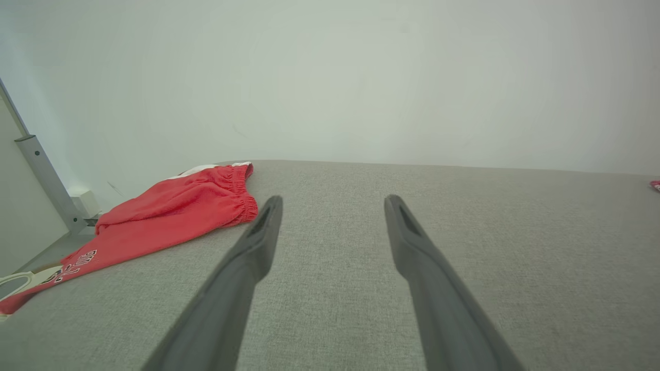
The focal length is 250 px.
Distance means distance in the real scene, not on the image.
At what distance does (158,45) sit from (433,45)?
628 mm

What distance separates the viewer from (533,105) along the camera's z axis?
0.55 m

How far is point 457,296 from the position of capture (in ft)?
0.21

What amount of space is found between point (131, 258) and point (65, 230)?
74.7 cm

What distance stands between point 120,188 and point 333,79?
0.74 metres

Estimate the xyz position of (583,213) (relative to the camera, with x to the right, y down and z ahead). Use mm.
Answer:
(338, 21, 316)

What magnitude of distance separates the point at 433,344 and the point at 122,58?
33.28 inches

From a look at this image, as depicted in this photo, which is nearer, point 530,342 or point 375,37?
point 530,342

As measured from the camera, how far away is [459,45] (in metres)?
0.51

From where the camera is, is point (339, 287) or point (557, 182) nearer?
point (339, 287)

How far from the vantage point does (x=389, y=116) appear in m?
0.59

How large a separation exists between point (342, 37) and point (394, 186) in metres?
0.37

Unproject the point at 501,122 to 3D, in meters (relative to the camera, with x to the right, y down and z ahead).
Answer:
(0.404, -0.175, 0.576)

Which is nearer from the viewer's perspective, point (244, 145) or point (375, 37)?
point (375, 37)

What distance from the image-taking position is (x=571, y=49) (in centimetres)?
49.2

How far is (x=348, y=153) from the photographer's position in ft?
2.13

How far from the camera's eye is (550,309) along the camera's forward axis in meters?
0.21

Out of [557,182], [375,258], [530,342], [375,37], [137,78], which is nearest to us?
[530,342]

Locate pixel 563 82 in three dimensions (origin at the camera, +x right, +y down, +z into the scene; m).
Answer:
(0.515, -0.252, 0.523)

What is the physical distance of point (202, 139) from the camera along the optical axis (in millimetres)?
669

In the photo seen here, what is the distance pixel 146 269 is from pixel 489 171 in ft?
1.73

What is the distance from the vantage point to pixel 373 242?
277 millimetres

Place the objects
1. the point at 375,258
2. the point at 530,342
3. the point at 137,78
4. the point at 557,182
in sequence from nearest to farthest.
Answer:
the point at 530,342
the point at 375,258
the point at 557,182
the point at 137,78
